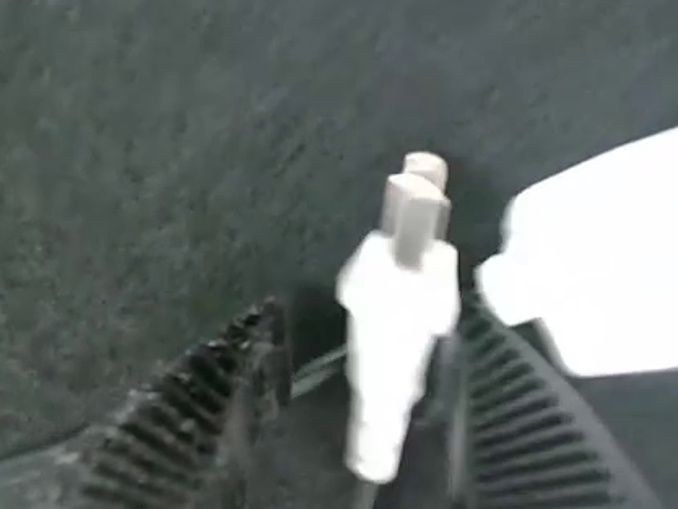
the point at <207, 82> to the white two-prong plug @ <395, 313> dist:
44 mm
distance camera to the point at <156, 496>:
89 mm
how much farther the point at <426, 421> is than the point at <26, 129>:
25 mm
Euclidean distance the point at <142, 0> to the point at <156, 496>:
66 mm
the white two-prong plug @ <395, 313> depth:
105 mm
distance the point at <26, 129> to the point at <472, 10>:
68 mm
